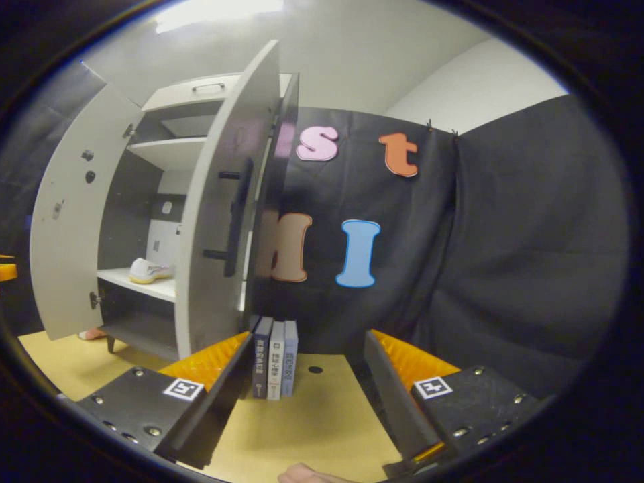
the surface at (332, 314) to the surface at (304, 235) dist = 41.4cm
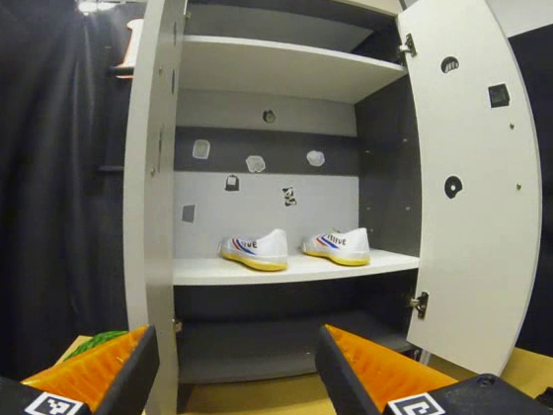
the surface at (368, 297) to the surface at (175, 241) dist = 49.1cm
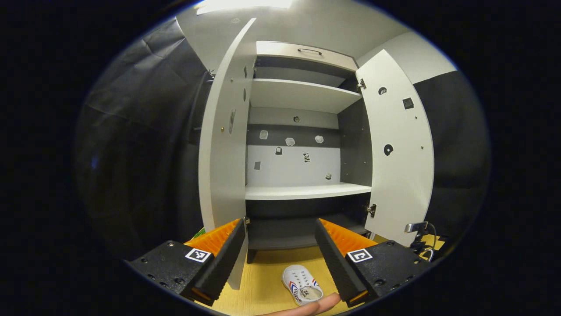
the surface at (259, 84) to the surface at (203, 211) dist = 51.7cm
